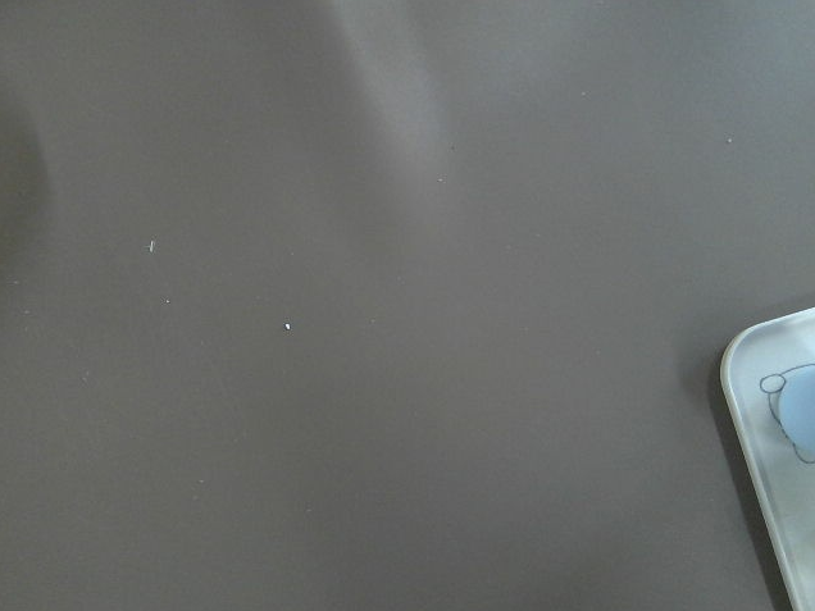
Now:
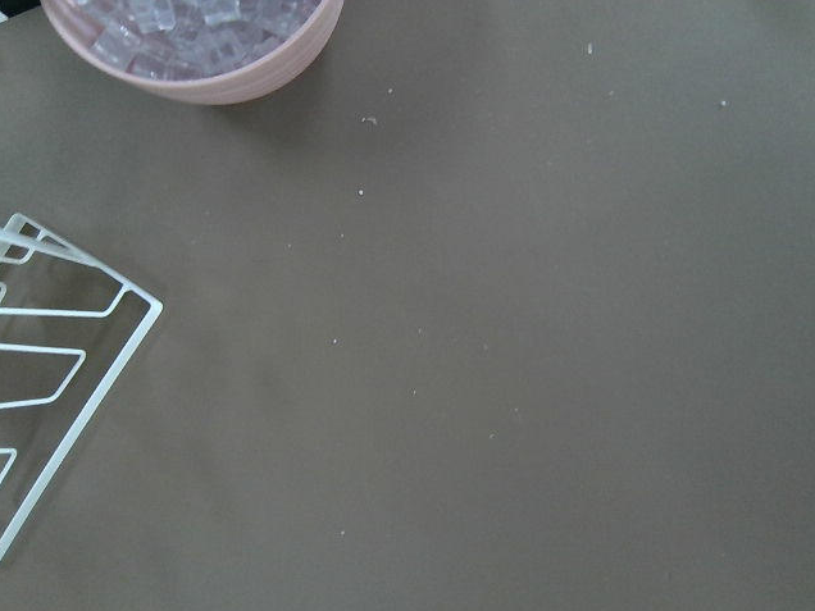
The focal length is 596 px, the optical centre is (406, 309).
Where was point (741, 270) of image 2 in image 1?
[281, 513]
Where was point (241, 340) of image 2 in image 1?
out of view
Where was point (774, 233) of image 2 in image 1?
[321, 474]
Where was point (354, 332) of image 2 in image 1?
out of view
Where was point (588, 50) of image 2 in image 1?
[150, 247]
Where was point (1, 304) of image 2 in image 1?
out of view
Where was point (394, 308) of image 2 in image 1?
out of view
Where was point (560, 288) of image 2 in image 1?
[81, 520]
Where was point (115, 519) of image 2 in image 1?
out of view
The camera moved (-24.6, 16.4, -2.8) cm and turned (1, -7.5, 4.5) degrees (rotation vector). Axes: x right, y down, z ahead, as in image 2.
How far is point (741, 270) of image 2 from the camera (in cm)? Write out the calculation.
Same point in image 1: (281, 513)
Lens distortion: small
With the camera's turn undone = (281, 513) rotated by (-1, 7.5, -4.5) degrees = (377, 527)
Shift in x = 377 - 741 = -364 px
Pixels from centre = 377 - 406 = -29 px
Depth = (focal length * move right - pixels from centre * move ahead) / shift = (596 * (-24.6) - (-29) * (-2.8)) / (-364) = (-14661.6 - 81.2) / (-364) = -14742.8 / (-364) = 40.5 cm
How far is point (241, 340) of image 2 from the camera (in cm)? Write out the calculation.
Same point in image 1: out of view, so can't triangulate
Depth by eye ≈ 42.7 cm
